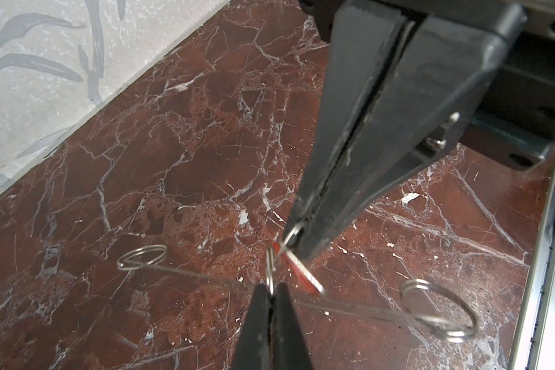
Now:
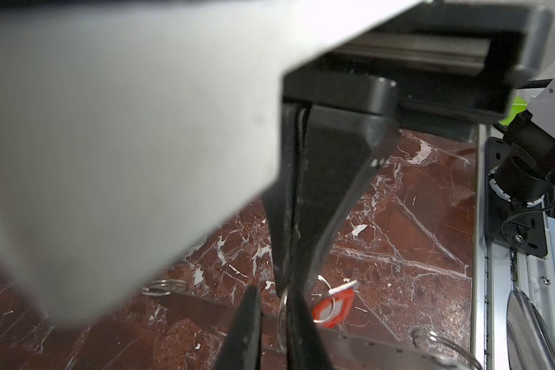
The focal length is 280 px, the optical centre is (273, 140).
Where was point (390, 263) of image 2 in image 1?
[439, 236]
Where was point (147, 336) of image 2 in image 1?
[195, 262]
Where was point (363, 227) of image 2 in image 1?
[414, 195]
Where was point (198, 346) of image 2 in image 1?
[240, 279]
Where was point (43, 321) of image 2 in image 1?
[107, 233]
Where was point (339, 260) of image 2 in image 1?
[385, 225]
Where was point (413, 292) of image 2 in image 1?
[461, 268]
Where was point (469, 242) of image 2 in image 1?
[533, 228]
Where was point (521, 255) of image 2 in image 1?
out of view
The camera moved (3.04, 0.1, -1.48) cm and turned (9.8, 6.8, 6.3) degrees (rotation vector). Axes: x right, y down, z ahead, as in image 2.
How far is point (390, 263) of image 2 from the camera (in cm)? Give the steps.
Same point in image 1: (439, 236)
Lens distortion: small, but non-square pixels can throw off triangulation
Depth ≈ 39.0 cm
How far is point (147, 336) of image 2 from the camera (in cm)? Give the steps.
Same point in image 1: (195, 262)
Lens distortion: small, but non-square pixels can throw off triangulation
Depth ≈ 35.3 cm
